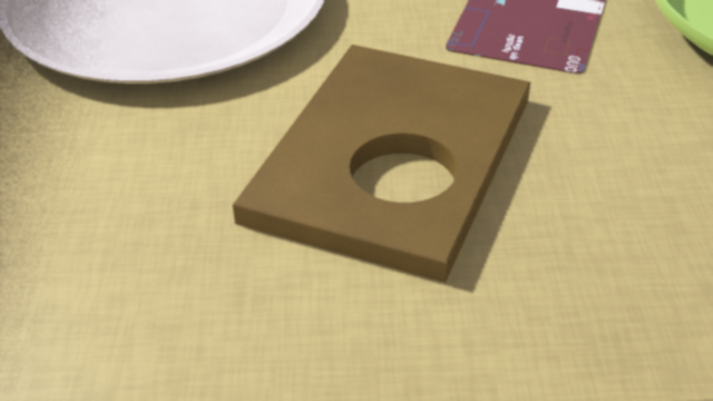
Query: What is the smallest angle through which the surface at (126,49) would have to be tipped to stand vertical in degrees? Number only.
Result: 90
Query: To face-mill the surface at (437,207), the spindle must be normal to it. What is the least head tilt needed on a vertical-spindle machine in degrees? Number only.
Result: 0
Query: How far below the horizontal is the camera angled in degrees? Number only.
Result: 42
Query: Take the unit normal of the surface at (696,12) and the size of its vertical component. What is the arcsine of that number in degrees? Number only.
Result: 90
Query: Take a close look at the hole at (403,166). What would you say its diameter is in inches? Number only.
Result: 1.4
